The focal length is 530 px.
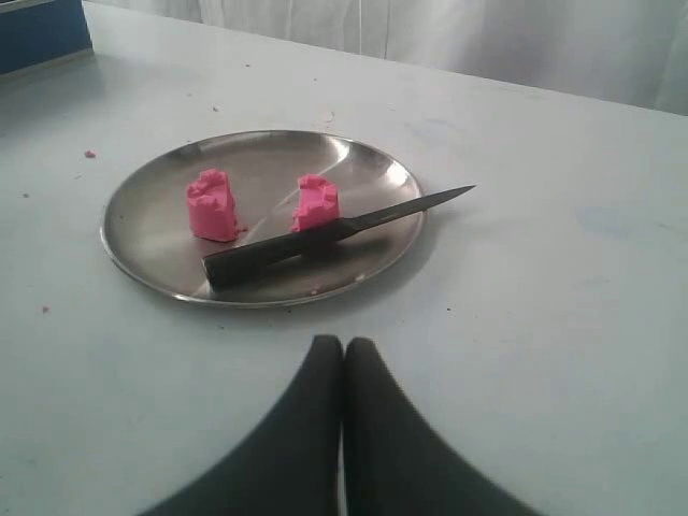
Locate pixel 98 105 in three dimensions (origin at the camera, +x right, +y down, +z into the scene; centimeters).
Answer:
(-31.4, -16.6, 68.8)

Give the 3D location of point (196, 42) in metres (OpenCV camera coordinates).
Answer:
(-0.249, -0.327, 0.910)

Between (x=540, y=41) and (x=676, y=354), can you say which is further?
(x=540, y=41)

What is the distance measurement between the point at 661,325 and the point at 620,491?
13.2 centimetres

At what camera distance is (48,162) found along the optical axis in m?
0.57

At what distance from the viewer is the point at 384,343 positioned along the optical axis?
0.34 meters

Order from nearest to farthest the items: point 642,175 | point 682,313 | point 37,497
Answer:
1. point 37,497
2. point 682,313
3. point 642,175

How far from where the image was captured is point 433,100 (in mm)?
670

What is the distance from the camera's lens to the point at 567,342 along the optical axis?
1.106 ft

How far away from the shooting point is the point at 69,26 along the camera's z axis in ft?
2.38

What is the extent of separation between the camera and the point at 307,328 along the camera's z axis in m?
0.35

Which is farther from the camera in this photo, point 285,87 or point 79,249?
point 285,87

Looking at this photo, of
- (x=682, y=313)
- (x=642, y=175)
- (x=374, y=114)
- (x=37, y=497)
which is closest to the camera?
(x=37, y=497)

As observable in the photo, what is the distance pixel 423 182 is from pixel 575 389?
0.813 feet

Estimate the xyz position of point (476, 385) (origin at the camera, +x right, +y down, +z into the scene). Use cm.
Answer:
(7.9, 8.8, 31.1)

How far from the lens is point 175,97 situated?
2.319ft

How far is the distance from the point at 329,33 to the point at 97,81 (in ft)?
1.24

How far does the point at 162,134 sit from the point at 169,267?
27.2 cm

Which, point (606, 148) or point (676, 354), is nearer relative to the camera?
point (676, 354)

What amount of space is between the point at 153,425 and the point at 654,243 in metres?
0.38

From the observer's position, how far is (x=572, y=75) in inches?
28.84

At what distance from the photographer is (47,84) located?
754 mm

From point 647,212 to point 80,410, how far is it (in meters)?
0.45
